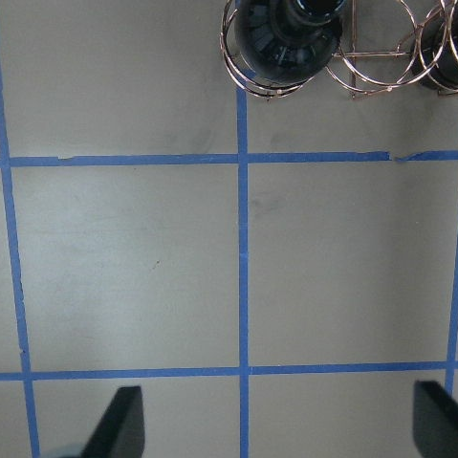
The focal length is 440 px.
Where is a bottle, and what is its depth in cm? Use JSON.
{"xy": [288, 38], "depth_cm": 26.4}
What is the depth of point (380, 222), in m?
0.475
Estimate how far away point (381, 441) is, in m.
0.525
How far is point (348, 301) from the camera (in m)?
0.491
